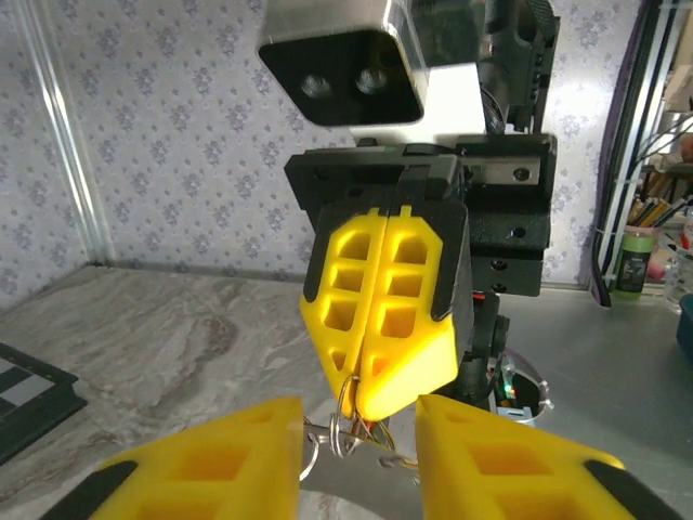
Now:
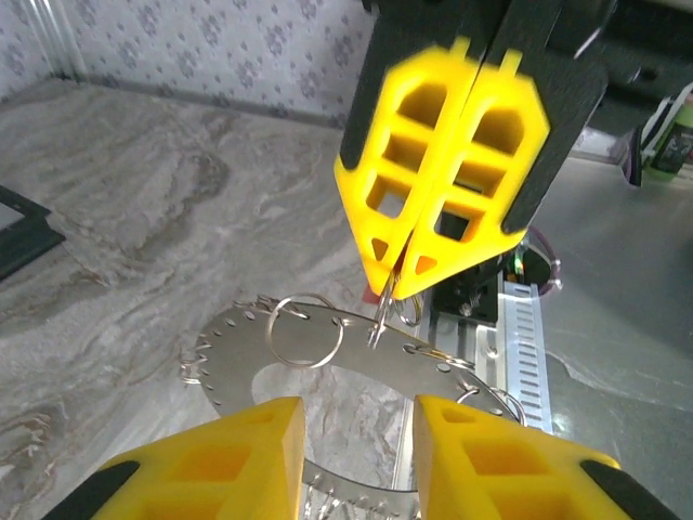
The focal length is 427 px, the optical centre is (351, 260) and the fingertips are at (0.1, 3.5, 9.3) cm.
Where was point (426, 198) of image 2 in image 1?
[369, 308]
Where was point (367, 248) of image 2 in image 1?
[328, 361]
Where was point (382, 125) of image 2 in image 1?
[330, 265]
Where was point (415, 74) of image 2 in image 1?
[347, 231]
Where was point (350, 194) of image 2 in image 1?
[311, 319]
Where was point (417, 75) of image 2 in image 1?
[349, 231]
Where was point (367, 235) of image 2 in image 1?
[328, 350]
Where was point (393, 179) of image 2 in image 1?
[343, 300]
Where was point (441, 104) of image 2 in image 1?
[368, 244]
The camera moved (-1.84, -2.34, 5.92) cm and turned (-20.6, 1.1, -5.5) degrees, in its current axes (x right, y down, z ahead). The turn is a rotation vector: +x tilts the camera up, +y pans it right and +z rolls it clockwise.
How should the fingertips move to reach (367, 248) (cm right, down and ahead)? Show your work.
Same point in image 1: (328, 361)
Lens distortion: small
With the camera's turn undone = (328, 361) rotated by (20.6, -1.1, 5.5) degrees = (318, 203)
Disparity in x = 318 − 367 = -49 px
Pixels from centre = 318 − 351 = -33 px
Depth = (focal length × move right − pixels from centre × move ahead) ÷ disparity = (427 × (-1.84) − (-33) × 5.92) ÷ (-49) = (-785.68 − (-195.36)) ÷ (-49) = -590.32 ÷ (-49) = 12.0 cm
Right of the camera = (x − centre x) × depth ÷ focal length = (367 − 351) × 12.0 ÷ 427 = 0.4 cm
Down from the camera = (y − centre y) × depth ÷ focal length = (248 − 260) × 12.0 ÷ 427 = -0.3 cm
From the fingertips = (right, down, depth) − fingertips = (0.4, -0.3, 12.0) − (0.1, 3.5, 9.3) = (0.3, -3.8, 2.7) cm
Would the fingertips close on that exact spot? no
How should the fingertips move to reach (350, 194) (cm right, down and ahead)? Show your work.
Same point in image 1: (311, 319)
Lens distortion: small
With the camera's turn undone = (311, 319) rotated by (20.6, -1.1, 5.5) degrees = (304, 159)
Disparity in x = 304 − 350 = -46 px
Pixels from centre = 304 − 351 = -47 px
Depth = (focal length × move right − pixels from centre × move ahead) ÷ disparity = (427 × (-1.84) − (-47) × 5.92) ÷ (-46) = (-785.68 − (-278.24)) ÷ (-46) = -507.44 ÷ (-46) = 11.0 cm
Right of the camera = (x − centre x) × depth ÷ focal length = (350 − 351) × 11.0 ÷ 427 = 0.0 cm
Down from the camera = (y − centre y) × depth ÷ focal length = (194 − 260) × 11.0 ÷ 427 = -1.7 cm
From the fingertips = (right, down, depth) − fingertips = (0.0, -1.7, 11.0) − (0.1, 3.5, 9.3) = (-0.1, -5.2, 1.7) cm
Would the fingertips close on that exact spot? no
